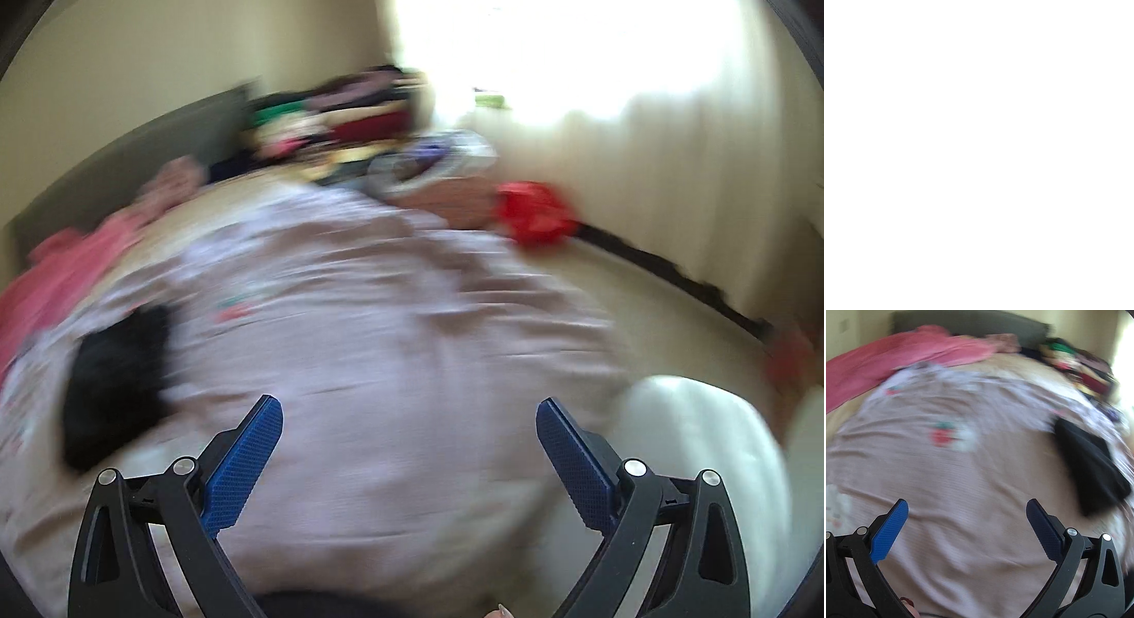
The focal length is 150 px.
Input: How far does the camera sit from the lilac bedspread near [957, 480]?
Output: 22.1 cm
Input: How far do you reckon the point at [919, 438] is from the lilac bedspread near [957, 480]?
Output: 11.7 cm
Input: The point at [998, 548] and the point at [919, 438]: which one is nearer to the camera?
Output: The point at [998, 548]
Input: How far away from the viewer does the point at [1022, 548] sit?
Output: 17.1 cm
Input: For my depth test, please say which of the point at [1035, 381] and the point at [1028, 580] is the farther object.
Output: The point at [1035, 381]
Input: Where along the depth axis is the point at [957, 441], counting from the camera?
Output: 27.1 cm
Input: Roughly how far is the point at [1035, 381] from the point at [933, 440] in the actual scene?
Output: 72.5 cm
